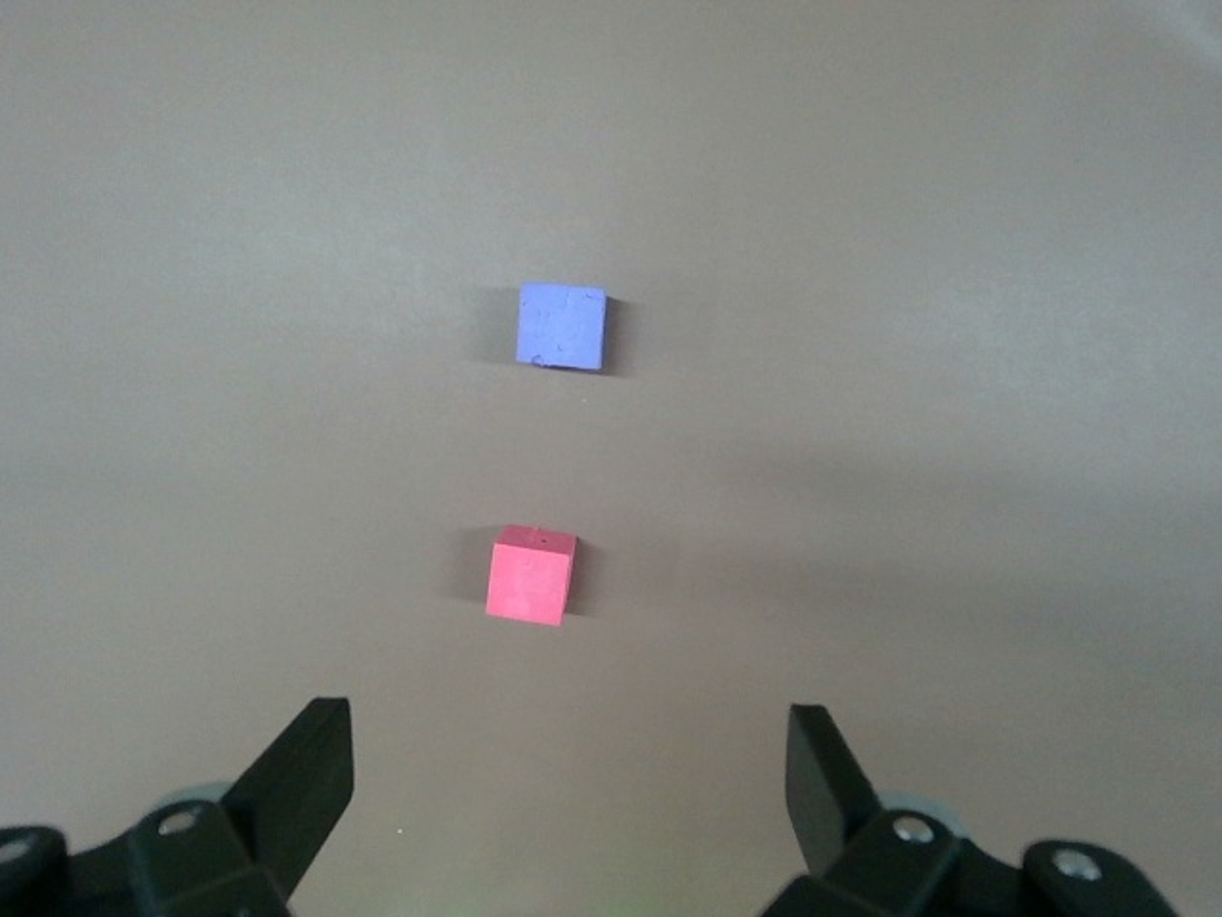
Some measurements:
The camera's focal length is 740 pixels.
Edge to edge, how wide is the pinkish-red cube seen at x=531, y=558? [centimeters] It measures about 6.1 centimeters.
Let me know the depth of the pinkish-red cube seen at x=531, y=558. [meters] Close to 0.571 meters.
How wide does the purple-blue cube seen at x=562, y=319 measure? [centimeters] It measures about 6.0 centimeters.
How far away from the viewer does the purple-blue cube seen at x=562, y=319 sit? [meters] 0.543 meters.
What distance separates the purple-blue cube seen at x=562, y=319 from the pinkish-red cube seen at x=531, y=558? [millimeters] It comes to 182 millimeters.
